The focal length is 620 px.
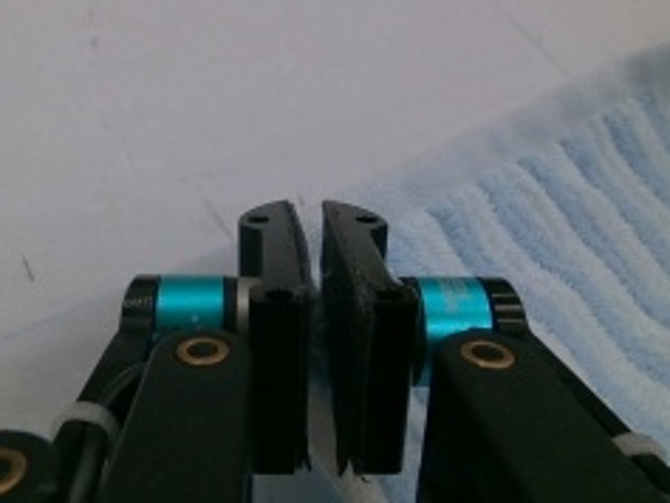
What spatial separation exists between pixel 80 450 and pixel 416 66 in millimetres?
168

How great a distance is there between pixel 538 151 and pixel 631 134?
41 millimetres

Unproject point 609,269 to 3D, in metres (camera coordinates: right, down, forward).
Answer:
(0.072, 0.005, 0.175)

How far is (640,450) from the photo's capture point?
0.226 feet

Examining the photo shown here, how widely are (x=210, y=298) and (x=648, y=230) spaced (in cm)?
15.2

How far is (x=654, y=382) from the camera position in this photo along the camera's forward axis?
6.23 inches

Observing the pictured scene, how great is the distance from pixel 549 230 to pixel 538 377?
0.371ft

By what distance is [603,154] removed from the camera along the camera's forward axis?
0.664ft

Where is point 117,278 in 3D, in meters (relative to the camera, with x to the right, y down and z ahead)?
(-0.045, 0.006, 0.123)

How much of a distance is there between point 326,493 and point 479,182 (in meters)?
0.10

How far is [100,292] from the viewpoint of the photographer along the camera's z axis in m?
0.12

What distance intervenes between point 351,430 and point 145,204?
0.08m

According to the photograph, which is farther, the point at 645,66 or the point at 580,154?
the point at 645,66

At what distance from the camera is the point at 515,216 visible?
174 mm

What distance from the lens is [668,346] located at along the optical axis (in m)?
0.17

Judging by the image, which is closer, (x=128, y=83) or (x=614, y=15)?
(x=128, y=83)

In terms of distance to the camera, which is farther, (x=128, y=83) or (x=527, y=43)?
(x=527, y=43)

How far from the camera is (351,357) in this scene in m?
0.08

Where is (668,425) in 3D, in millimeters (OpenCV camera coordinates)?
(70, 37, 143)

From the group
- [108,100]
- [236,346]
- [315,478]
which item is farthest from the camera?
[108,100]

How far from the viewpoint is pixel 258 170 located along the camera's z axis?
0.15m

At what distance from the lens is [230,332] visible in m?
0.07

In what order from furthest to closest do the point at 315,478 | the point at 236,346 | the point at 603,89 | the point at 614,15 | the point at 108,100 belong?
1. the point at 614,15
2. the point at 603,89
3. the point at 108,100
4. the point at 315,478
5. the point at 236,346
